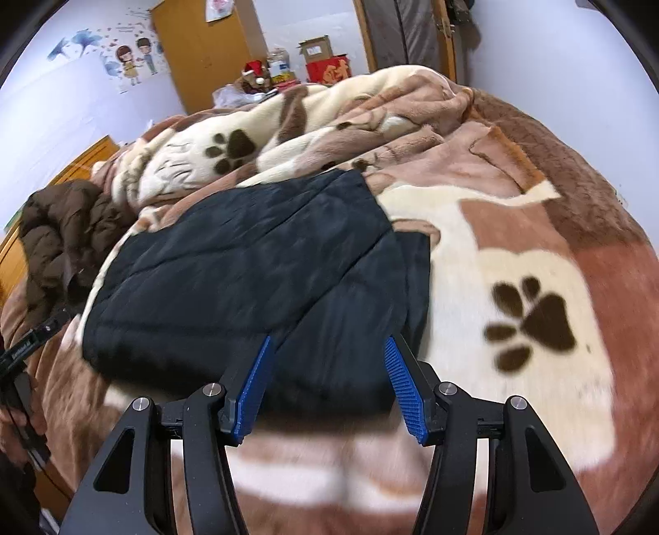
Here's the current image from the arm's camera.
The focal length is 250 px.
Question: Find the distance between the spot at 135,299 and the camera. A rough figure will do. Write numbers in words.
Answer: Nine inches

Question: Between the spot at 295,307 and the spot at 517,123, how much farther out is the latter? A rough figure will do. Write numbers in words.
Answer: Nine inches

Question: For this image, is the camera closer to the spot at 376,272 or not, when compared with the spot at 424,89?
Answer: Yes

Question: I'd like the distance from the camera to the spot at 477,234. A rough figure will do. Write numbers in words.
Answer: Twelve inches

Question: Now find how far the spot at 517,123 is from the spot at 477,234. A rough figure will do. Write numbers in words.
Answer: Eighteen inches

